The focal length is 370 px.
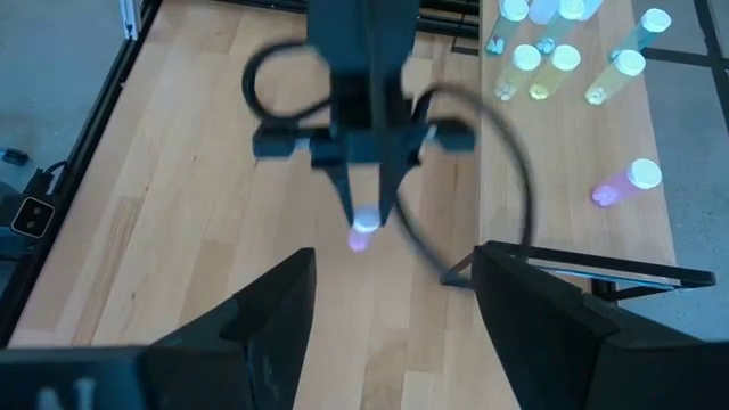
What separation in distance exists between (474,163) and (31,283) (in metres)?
0.616

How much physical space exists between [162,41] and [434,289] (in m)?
0.583

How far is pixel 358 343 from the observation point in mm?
451

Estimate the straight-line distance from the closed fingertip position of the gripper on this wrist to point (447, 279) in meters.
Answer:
0.383

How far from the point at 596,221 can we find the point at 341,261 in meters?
0.296

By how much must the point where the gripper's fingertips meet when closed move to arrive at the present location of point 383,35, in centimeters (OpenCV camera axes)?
(0.1, -10.9, 8.8)

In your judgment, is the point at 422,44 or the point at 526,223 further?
the point at 422,44

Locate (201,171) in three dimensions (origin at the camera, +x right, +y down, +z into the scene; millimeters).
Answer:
(-231, -45, 522)

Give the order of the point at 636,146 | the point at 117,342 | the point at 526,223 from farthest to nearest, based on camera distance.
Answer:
the point at 117,342 → the point at 636,146 → the point at 526,223

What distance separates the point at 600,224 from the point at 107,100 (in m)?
0.679

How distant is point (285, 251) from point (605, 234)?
0.368 metres

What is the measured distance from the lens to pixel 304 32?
61.9 cm

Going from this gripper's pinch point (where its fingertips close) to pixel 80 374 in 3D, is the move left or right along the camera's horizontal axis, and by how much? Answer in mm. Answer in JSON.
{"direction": "left", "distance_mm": 37}

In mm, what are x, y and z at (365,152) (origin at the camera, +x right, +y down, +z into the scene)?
(2, -35, 253)

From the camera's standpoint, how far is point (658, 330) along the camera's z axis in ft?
0.197

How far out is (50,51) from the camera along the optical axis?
159.6 cm

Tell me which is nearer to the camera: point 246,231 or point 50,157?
point 246,231

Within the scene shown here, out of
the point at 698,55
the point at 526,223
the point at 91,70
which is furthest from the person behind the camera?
the point at 698,55

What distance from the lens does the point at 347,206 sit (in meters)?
0.334

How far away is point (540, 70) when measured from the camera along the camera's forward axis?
16.90 inches

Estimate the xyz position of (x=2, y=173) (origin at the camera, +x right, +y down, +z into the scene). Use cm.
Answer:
(-137.4, -11.1, 138.3)

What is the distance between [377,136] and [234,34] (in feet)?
1.617

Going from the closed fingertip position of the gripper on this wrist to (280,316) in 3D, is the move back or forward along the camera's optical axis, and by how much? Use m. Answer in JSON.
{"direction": "back", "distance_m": 0.039}

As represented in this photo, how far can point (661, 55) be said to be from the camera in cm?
175.1

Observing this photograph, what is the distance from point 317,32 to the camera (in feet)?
0.645

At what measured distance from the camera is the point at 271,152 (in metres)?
0.289
